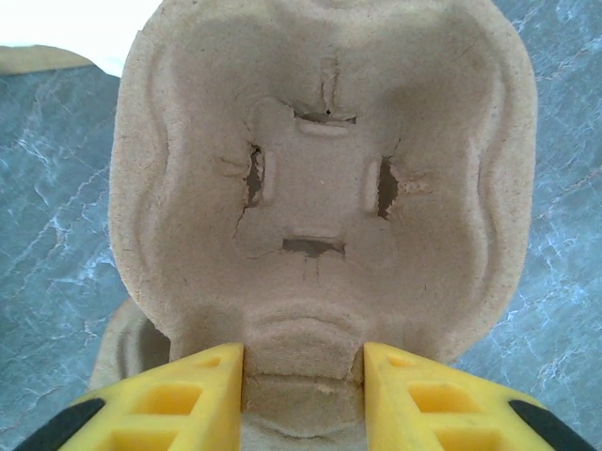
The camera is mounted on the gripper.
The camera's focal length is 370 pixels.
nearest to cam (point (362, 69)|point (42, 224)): Point (362, 69)
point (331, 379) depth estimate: 8.8 centimeters
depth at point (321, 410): 8.8 centimeters
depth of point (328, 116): 11.7 centimeters
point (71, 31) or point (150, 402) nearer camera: Point (150, 402)
